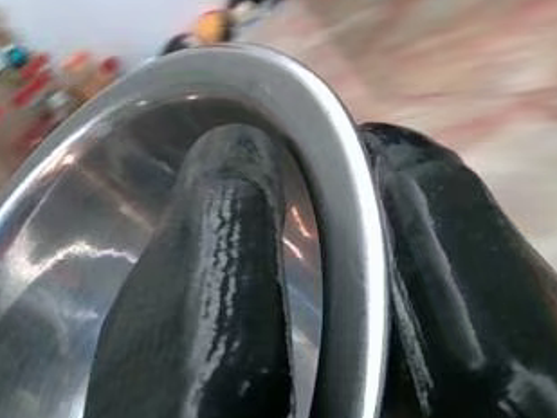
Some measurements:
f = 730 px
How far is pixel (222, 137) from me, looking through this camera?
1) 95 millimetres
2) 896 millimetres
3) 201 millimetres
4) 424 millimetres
1

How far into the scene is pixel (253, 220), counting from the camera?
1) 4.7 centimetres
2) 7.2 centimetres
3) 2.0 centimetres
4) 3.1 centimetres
2

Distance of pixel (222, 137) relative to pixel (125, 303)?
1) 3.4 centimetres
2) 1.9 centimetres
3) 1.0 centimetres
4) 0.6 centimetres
1

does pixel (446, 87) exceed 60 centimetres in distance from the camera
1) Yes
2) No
2

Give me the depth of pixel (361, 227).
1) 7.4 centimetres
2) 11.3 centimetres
1

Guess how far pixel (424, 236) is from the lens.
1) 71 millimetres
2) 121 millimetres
1

